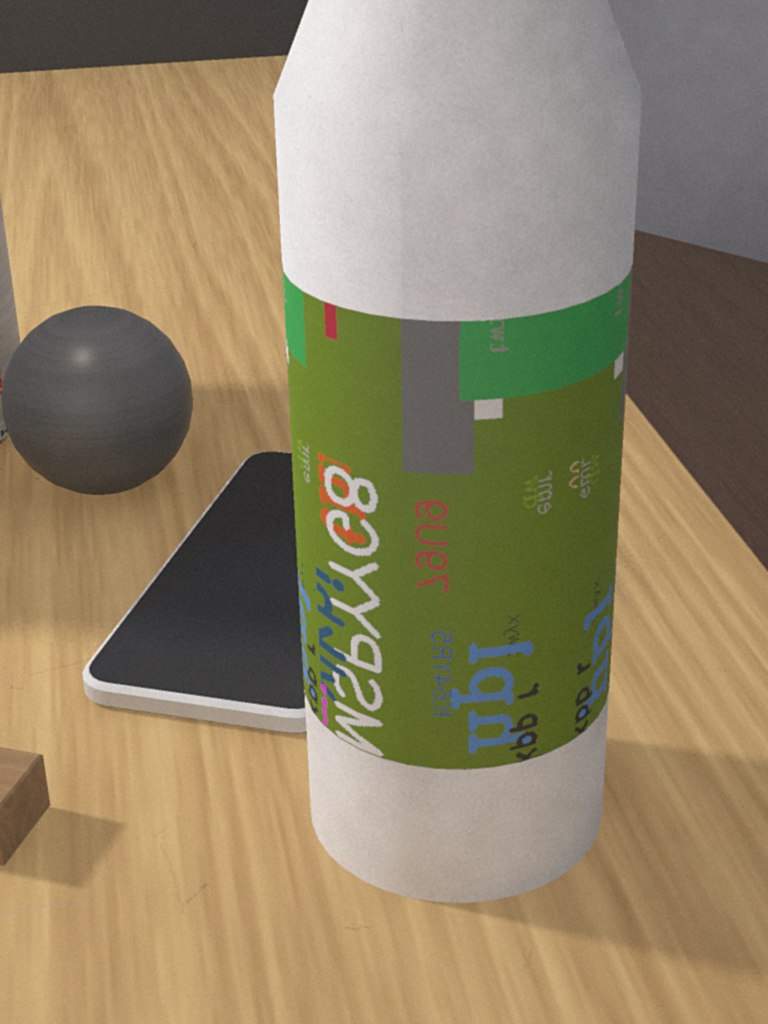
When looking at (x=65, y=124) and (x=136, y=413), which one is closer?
(x=136, y=413)

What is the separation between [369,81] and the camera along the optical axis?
306mm

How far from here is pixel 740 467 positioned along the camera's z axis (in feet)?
6.985

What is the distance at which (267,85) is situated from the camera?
1112mm

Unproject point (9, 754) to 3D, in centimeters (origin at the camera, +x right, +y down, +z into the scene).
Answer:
(-9.7, 6.3, 41.8)

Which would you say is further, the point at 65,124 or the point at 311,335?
the point at 65,124

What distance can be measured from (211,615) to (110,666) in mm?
38

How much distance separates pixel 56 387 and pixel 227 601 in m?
0.101

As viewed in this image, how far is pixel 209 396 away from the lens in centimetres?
65.6

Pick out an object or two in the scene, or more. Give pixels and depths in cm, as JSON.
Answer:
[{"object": "ball", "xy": [97, 400], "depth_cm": 54.1}]

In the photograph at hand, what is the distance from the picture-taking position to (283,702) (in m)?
0.452

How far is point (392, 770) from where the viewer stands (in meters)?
0.377

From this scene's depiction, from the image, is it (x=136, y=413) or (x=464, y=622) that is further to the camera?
(x=136, y=413)

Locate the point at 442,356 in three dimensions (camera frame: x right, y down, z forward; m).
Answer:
(0.012, -0.031, 0.324)

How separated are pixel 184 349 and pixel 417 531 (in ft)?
1.234

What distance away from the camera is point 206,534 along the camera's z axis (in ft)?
1.765

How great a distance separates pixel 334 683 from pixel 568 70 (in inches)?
5.88

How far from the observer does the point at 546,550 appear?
1.148 feet
